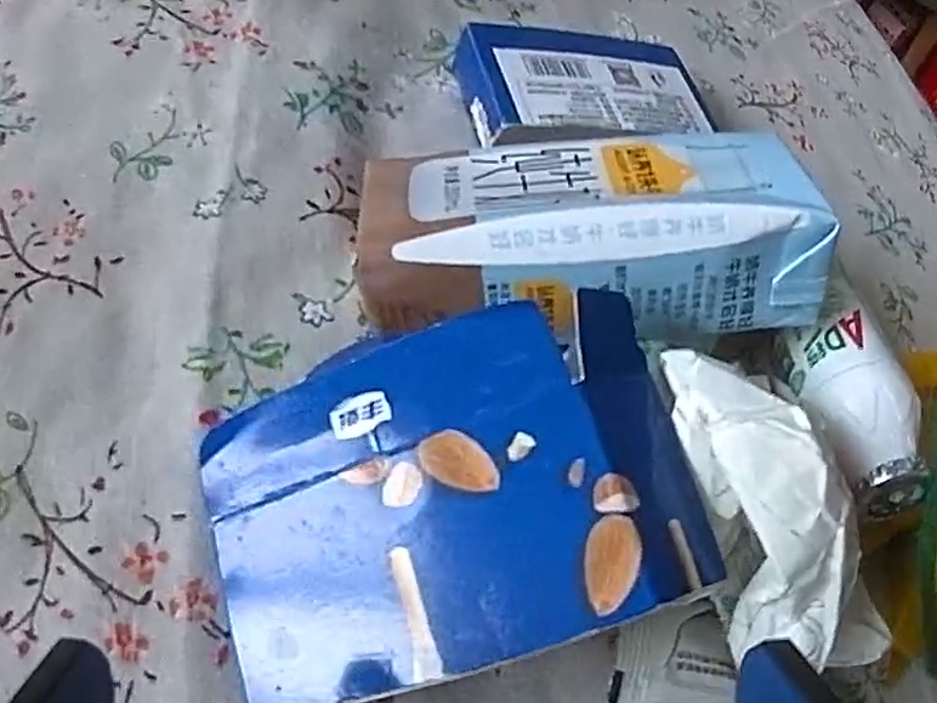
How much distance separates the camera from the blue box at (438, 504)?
14.9 cm
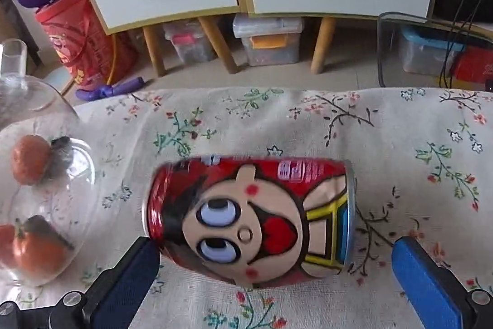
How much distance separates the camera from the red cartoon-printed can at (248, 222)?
9.5 cm
